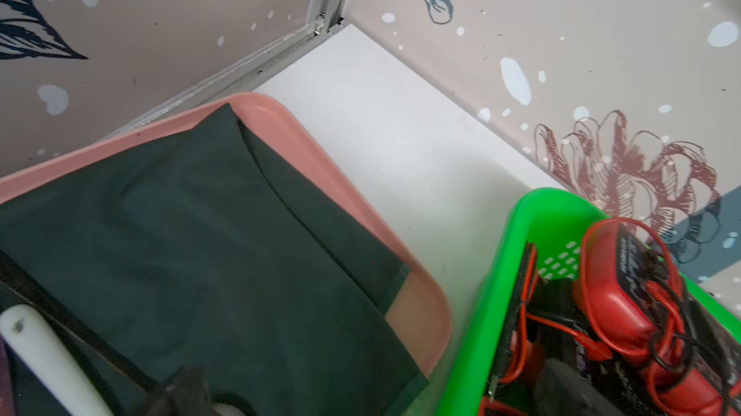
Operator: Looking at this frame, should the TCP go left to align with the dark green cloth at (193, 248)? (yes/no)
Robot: yes
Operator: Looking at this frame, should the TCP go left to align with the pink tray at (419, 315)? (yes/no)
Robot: no
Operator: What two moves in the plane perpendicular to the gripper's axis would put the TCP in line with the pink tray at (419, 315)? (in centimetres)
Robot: 3.7 centimetres to the right, 13.0 centimetres down
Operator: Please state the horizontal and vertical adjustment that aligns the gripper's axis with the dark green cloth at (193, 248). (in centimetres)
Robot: 12.0 centimetres to the left, 5.7 centimetres down
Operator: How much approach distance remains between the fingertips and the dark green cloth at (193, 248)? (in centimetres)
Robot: around 12.9 centimetres
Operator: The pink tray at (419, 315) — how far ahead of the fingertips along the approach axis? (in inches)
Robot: around 5.6 inches
